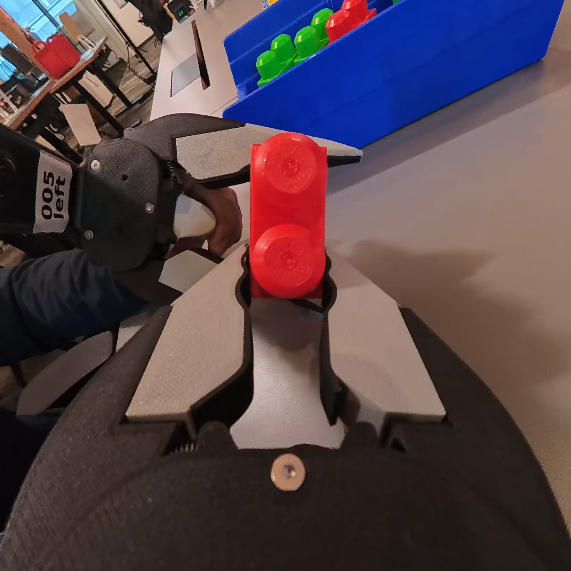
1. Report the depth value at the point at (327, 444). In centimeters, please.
The point at (327, 444) is at a depth of 17.3 cm.
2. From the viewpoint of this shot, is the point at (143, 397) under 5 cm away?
no
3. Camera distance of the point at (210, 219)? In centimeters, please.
The camera is separated from the point at (210, 219) by 19.0 cm.
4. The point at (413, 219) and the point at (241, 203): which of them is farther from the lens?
Checking the point at (413, 219) against the point at (241, 203), the farther from the camera turns out to be the point at (241, 203).
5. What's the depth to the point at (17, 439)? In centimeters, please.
The point at (17, 439) lies at roughly 33.7 cm from the camera.
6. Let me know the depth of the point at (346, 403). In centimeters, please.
Along the camera's viewing axis, the point at (346, 403) is 7.1 cm out.
